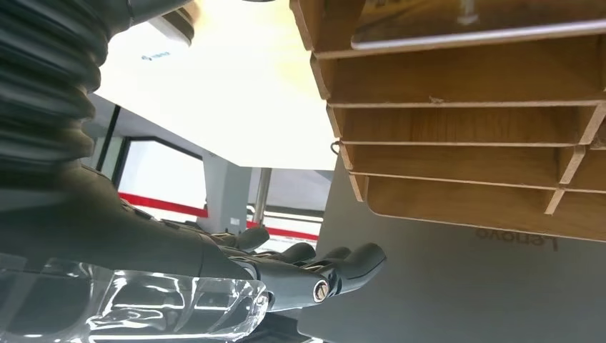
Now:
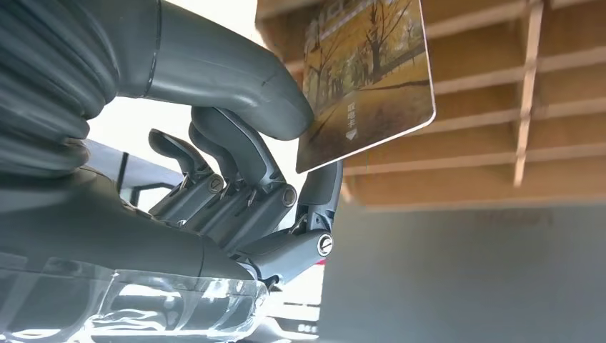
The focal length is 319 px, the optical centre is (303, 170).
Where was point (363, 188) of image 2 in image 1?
[376, 191]
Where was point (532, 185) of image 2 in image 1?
[563, 216]
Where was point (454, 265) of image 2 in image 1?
[451, 277]
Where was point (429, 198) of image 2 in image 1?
[448, 215]
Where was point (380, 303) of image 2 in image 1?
[368, 303]
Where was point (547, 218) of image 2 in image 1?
[555, 244]
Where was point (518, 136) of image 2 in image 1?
[568, 171]
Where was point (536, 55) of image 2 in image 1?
out of view
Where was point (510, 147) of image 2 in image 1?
[552, 177]
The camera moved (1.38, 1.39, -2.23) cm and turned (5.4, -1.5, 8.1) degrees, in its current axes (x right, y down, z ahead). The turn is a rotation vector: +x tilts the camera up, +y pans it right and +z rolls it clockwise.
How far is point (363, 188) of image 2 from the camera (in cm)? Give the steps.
In image 1: (376, 191)
Lens distortion: small
With the camera's turn undone = (376, 191) rotated by (-5.4, 1.5, -8.1) degrees = (390, 210)
Disparity in x = 390 − 363 = 27 px
Pixels from centre = 390 − 303 = 87 px
Depth = (focal length × move right − pixels from centre × move ahead) / disparity = (319 × 1.38 − 87 × (-2.23)) / 27 = (440.22 − (-194.01)) / 27 = 634.23 / 27 = 23.5 cm
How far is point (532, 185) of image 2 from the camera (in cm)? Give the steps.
In image 1: (563, 216)
Lens distortion: small
With the camera's turn undone = (563, 216) rotated by (-5.4, 1.5, -8.1) degrees = (587, 209)
Disparity in x = 587 − 532 = 55 px
Pixels from centre = 587 − 303 = 284 px
Depth = (focal length × move right − pixels from centre × move ahead) / disparity = (319 × 1.38 − 284 × (-2.23)) / 55 = (440.22 − (-633.32)) / 55 = 1073.54 / 55 = 19.5 cm
